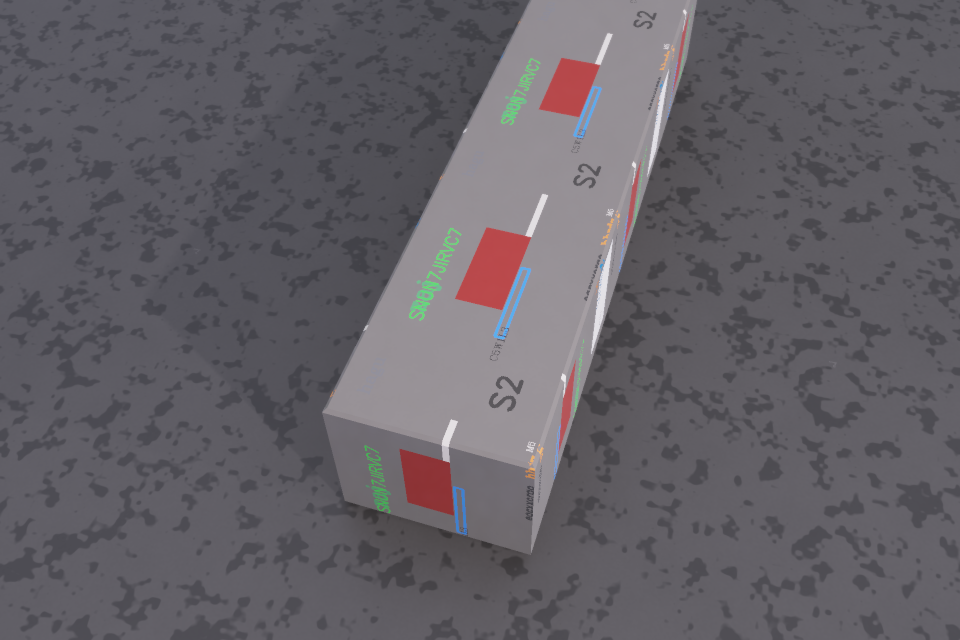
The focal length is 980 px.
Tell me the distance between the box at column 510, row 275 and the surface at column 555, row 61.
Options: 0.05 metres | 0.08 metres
0.08 metres
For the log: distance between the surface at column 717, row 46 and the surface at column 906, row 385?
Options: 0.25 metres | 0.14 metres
0.14 metres
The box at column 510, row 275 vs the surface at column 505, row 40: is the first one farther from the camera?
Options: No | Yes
No
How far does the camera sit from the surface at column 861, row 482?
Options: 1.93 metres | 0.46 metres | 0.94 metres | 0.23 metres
0.23 metres
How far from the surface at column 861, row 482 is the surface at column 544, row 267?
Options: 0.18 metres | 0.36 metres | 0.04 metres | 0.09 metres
0.09 metres
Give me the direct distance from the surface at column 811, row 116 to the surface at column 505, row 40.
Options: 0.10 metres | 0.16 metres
0.10 metres
